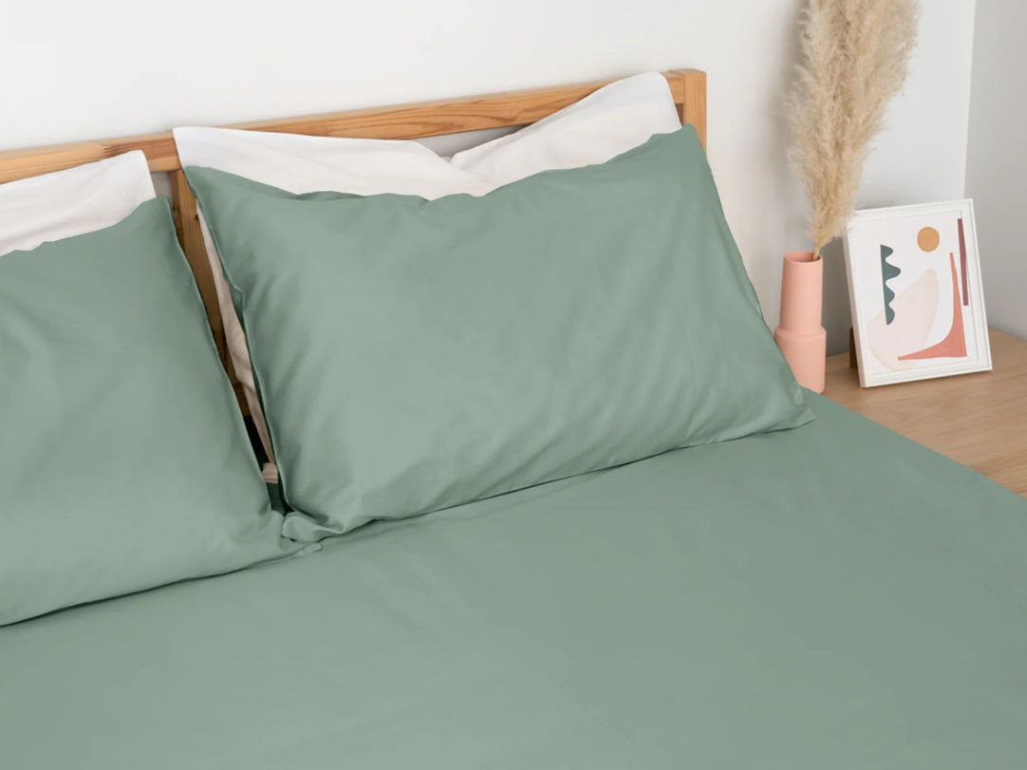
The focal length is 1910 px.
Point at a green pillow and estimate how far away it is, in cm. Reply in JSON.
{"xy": [493, 328], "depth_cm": 236.2}
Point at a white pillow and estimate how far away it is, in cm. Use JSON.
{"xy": [419, 169], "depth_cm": 257.9}
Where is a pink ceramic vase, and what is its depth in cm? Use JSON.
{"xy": [803, 319], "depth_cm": 283.7}
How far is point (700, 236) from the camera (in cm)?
251.7
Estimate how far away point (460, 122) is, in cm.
266.6
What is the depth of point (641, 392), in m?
2.419
